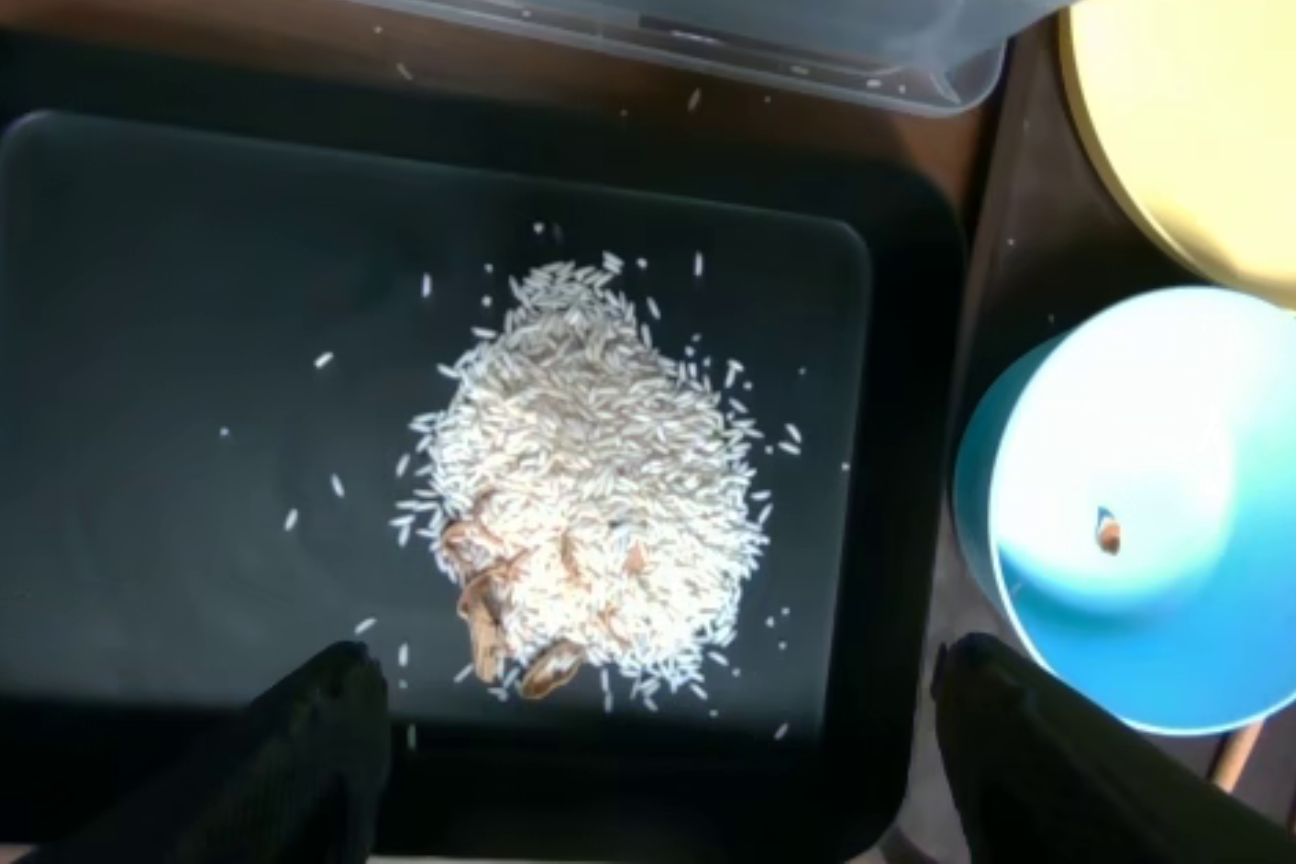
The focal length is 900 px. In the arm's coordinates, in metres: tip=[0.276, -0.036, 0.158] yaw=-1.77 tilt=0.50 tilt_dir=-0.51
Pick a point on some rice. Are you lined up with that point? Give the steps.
Rice: pixel (587, 441)
Going straight down, the gripper lands at: (556, 502)
Offset right in the image ≈ 0.009 m
Offset up in the image ≈ 0.017 m
Image right, in the arm's axes = (cos(yaw), sin(yaw)) = (cos(-1.77), sin(-1.77)) = (-0.198, -0.980)
Image up, in the arm's axes = (-sin(yaw), cos(yaw)) = (0.980, -0.198)
Move = offset right × image right + offset up × image up = 0.009 × (-0.198, -0.980) + 0.017 × (0.980, -0.198) = (0.015, -0.012) m
Target = tip + move = (0.276, -0.036) + (0.015, -0.012) = (0.291, -0.048) m
Distance to move = √(0.015² + (-0.012)²) = 0.019 m
Lined up (within 0.02 m)? 0.019 < 0.02, so yes
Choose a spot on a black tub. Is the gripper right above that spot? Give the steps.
Black tub: pixel (130, 227)
Going straight down, the gripper lands at: (556, 502)
Offset right in the image ≈ -0.115 m
Offset up in the image ≈ 0.075 m
Image right, in the arm's axes = (cos(yaw), sin(yaw)) = (cos(-1.77), sin(-1.77)) = (-0.198, -0.980)
Image up, in the arm's axes = (-sin(yaw), cos(yaw)) = (0.980, -0.198)
Move = offset right × image right + offset up × image up = -0.115 × (-0.198, -0.980) + 0.075 × (0.980, -0.198) = (0.096, 0.098) m
Target = tip + move = (0.276, -0.036) + (0.096, 0.098) = (0.372, 0.062) m
Distance to move = √(0.096² + 0.098²) = 0.137 m
Lined up (within 0.02 m)? 0.137 ≥ 0.02, so no
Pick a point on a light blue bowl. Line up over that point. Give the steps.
Light blue bowl: pixel (1181, 427)
Going straight down, the gripper lands at: (556, 502)
Offset right in the image ≈ 0.195 m
Offset up in the image ≈ 0.022 m
Image right, in the arm's axes = (cos(yaw), sin(yaw)) = (cos(-1.77), sin(-1.77)) = (-0.198, -0.980)
Image up, in the arm's axes = (-sin(yaw), cos(yaw)) = (0.980, -0.198)
Move = offset right × image right + offset up × image up = 0.195 × (-0.198, -0.980) + 0.022 × (0.980, -0.198) = (-0.017, -0.195) m
Target = tip + move = (0.276, -0.036) + (-0.017, -0.195) = (0.259, -0.231) m
Distance to move = √((-0.017)² + (-0.195)²) = 0.196 m
Already lined up (within 0.02 m)? 0.196 ≥ 0.02, so no
